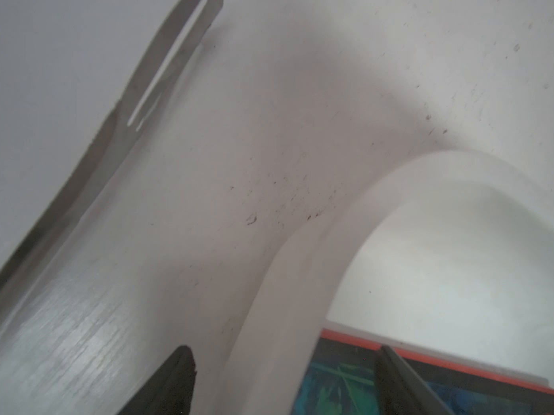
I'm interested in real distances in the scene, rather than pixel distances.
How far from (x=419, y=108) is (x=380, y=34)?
4.6cm

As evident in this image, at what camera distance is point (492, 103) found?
18.9 cm

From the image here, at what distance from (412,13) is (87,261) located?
0.693 ft

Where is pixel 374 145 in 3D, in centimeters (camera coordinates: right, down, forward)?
(5.3, -3.2, 14.9)

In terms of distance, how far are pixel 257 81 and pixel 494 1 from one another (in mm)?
192

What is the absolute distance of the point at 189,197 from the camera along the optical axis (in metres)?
0.111

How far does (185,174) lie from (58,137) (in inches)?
1.83

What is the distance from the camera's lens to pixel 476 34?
18.7cm

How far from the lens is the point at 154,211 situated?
106 mm

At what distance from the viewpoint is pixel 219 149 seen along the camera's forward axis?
117mm

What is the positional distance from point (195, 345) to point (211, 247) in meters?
0.038

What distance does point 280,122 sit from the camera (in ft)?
0.423

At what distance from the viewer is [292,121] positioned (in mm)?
131

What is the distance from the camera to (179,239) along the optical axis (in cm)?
10.9

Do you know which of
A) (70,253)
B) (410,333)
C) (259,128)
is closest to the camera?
(70,253)

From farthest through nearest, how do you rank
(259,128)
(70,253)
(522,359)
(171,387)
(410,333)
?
1. (522,359)
2. (410,333)
3. (259,128)
4. (70,253)
5. (171,387)

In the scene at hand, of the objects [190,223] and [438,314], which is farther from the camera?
[438,314]

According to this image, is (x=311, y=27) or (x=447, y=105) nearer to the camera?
(x=311, y=27)

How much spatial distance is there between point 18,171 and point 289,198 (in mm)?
105

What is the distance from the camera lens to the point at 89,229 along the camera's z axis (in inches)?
3.80

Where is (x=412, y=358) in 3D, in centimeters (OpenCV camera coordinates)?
(7.1, 7.5, 14.7)

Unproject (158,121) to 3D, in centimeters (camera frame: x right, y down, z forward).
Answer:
(-5.0, -3.4, 10.8)

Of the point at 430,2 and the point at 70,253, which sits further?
the point at 430,2
